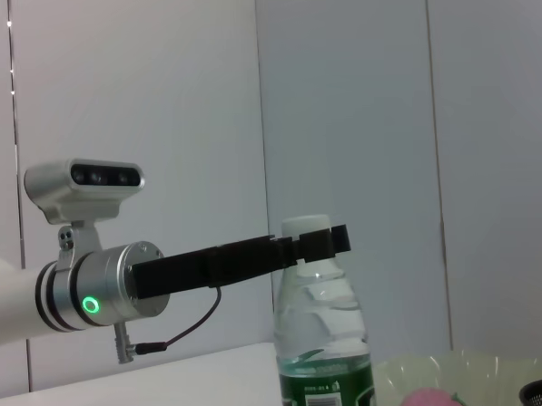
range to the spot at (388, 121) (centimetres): 73.0
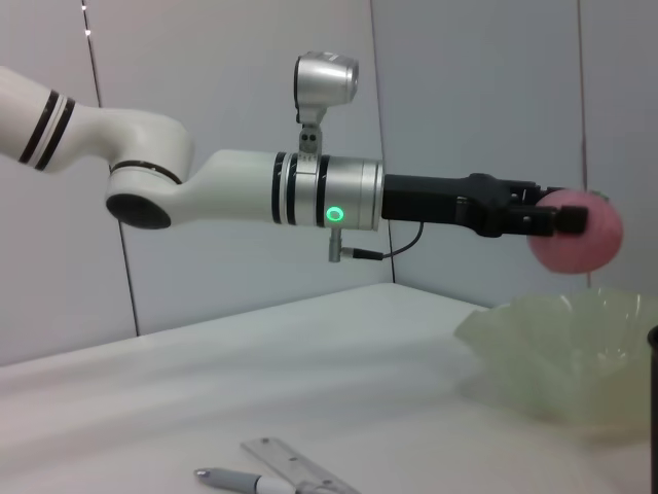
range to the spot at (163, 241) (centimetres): 85.4
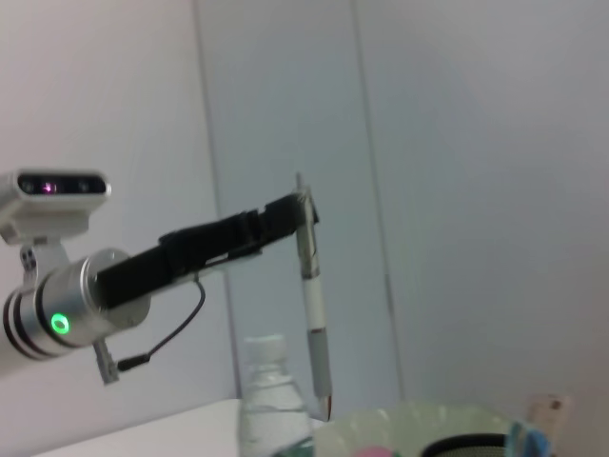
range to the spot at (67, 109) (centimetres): 87.0
